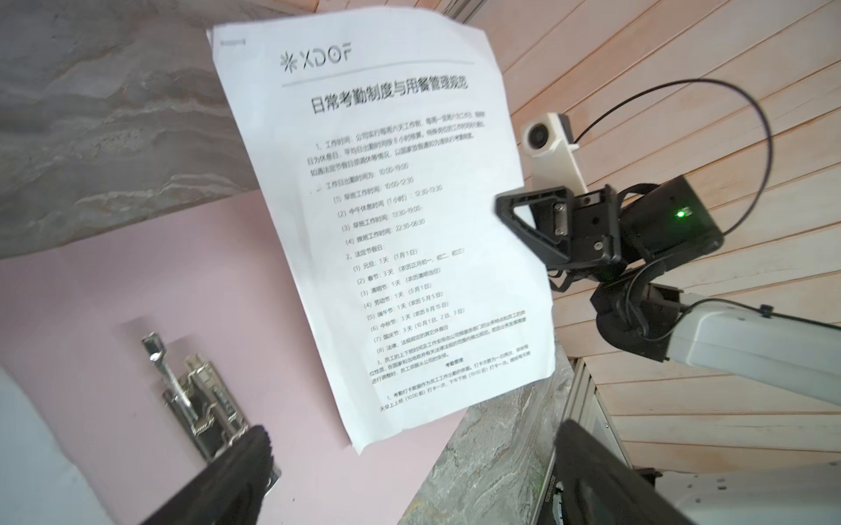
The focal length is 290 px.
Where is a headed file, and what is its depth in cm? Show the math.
Position in the image: (391, 218)
Edges: (280, 241), (519, 156)
Size in pixels = √((519 − 280)² + (241 − 156)²) = 254 px
True size ≈ 20.2 cm
Distance = focal length × true size / size in pixels = 290 × 20.2 / 254 = 23.1 cm
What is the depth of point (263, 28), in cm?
19.1
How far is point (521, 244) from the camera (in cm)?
25.4
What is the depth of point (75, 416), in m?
0.167
